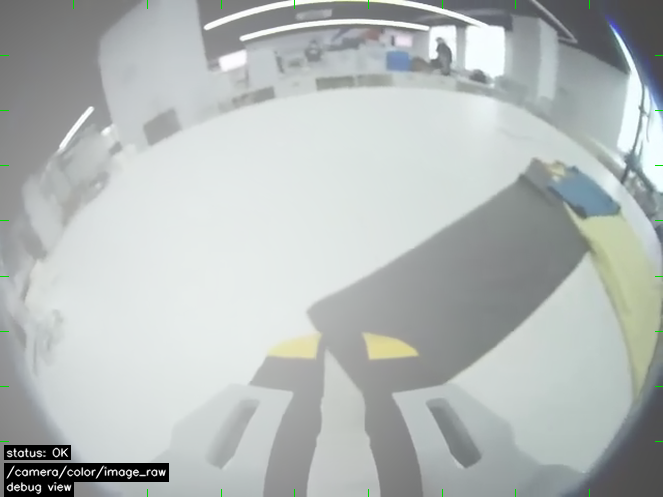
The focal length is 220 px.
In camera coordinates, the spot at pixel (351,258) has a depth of 16 centimetres.
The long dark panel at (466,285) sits 13 centimetres from the camera.
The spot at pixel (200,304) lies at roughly 14 centimetres from the camera.
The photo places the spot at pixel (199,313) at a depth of 14 centimetres.
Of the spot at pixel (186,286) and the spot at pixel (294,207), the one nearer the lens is the spot at pixel (186,286).
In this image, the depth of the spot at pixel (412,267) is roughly 15 centimetres.
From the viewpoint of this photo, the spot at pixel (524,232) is 16 centimetres away.
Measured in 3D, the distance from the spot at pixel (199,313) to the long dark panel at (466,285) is 20 centimetres.
